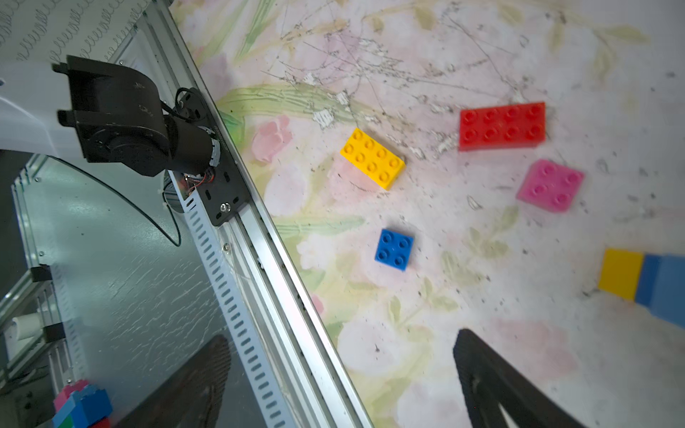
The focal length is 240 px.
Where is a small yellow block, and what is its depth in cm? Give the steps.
Pixel: (369, 156)
Endpoints: (348, 141), (396, 176)
Size in pixels = √((396 - 348)² + (176 - 141)²) = 59 px
True size ≈ 6.3 cm
Depth = focal length · true size / size in pixels = 240 · 6.3 / 59 = 25.6 cm
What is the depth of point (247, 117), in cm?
33.5
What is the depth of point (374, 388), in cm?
25.6
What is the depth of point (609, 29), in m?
0.199
